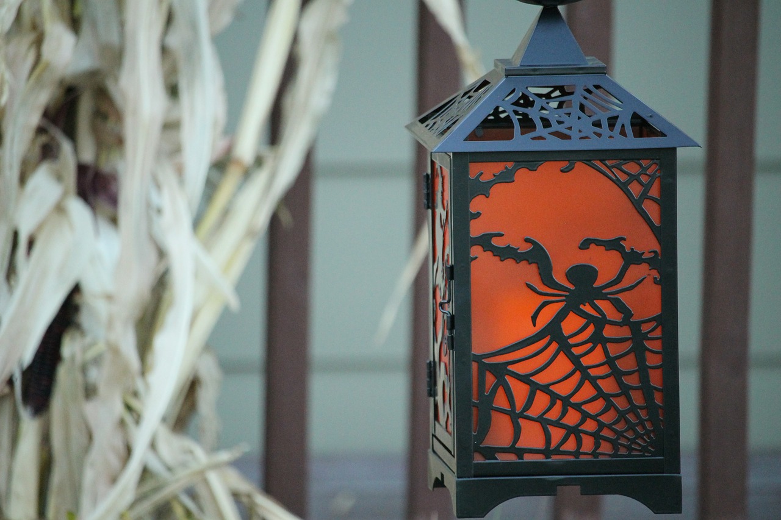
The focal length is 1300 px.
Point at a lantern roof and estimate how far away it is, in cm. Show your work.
Location: (545, 103)
Edges: (407, 127), (691, 138)
Apparent size = sqrt((691 - 407)^2 + (138 - 127)^2) = 284 px
Real size ≈ 15.0 cm
Distance = focal length * real size / apparent size = 1300 * 15.0 / 284 = 68.7 cm
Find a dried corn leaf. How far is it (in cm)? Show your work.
Location: (162, 342)
Edges: (125, 508), (175, 173)
Apparent size = sqrt((175 - 125)^2 + (508 - 173)^2) = 339 px
Real size ≈ 22.9 cm
Distance = focal length * real size / apparent size = 1300 * 22.9 / 339 = 87.8 cm
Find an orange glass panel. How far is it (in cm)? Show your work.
Location: (565, 310)
Edges: (563, 163), (568, 458)
Apparent size = sqrt((568 - 563)^2 + (458 - 163)^2) = 295 px
Real size ≈ 15.6 cm
Distance = focal length * real size / apparent size = 1300 * 15.6 / 295 = 68.7 cm
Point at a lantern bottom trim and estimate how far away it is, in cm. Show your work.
Location: (548, 486)
Edges: (429, 486), (680, 490)
Apparent size = sqrt((680 - 429)^2 + (490 - 486)^2) = 251 px
Real size ≈ 13.3 cm
Distance = focal length * real size / apparent size = 1300 * 13.3 / 251 = 68.9 cm
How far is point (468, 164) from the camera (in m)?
0.67
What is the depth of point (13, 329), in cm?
87.8
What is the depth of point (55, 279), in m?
0.90
